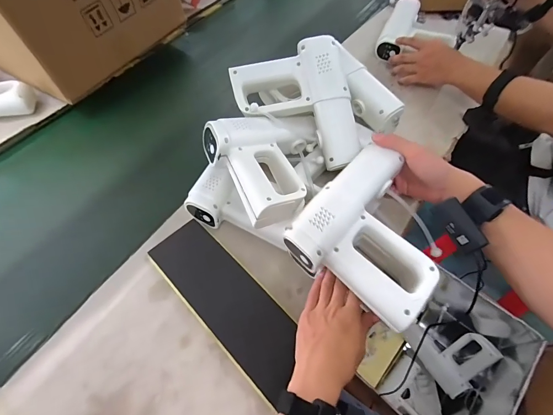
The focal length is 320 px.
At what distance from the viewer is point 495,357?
832 millimetres

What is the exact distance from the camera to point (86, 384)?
405 millimetres

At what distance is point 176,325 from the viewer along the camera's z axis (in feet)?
1.49

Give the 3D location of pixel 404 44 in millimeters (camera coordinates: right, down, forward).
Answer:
(289, -368, 719)

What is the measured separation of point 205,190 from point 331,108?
0.791 feet

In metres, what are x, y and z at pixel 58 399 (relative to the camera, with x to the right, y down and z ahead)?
(-0.271, 0.239, 0.396)

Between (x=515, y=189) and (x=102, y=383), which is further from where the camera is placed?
(x=515, y=189)

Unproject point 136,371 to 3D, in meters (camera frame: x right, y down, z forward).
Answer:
(-0.183, 0.213, 0.414)

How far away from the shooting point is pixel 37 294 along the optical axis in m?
0.58

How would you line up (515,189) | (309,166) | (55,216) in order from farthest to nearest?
1. (515,189)
2. (55,216)
3. (309,166)

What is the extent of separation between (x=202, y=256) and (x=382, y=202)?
309mm

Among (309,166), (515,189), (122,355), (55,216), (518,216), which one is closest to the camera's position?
(518,216)

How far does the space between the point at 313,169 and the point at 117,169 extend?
43.0cm

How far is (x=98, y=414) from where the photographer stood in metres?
0.39

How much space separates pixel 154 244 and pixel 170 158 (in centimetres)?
24.7

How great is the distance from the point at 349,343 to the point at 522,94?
54.4cm

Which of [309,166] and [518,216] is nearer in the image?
[518,216]

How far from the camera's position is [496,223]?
39.5 cm

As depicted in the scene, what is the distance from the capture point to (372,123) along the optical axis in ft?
1.87

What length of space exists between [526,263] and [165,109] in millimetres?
709

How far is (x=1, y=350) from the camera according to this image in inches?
20.57

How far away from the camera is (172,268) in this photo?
484 millimetres

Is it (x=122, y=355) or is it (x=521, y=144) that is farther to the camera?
(x=521, y=144)
